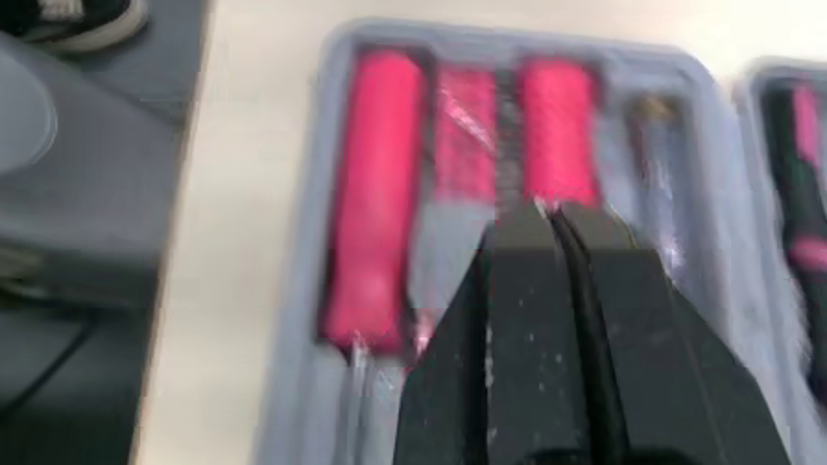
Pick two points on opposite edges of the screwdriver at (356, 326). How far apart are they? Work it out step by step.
Real span ≈ 2.1 cm
Edge pixels: (322, 324), (403, 331)
Span in pixels = sqrt((403 - 322)^2 + (331 - 324)^2) = 81 px
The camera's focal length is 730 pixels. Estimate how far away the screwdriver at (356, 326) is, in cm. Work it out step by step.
Depth = focal length * real span / span in pixels = 730 * 2.1 / 81 = 18.9 cm
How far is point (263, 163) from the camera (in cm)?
21.5
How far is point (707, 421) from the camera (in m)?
0.059
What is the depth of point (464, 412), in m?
0.062
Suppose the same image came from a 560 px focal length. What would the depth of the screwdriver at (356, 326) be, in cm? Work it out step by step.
Depth = focal length * real span / span in pixels = 560 * 2.1 / 81 = 14.5 cm
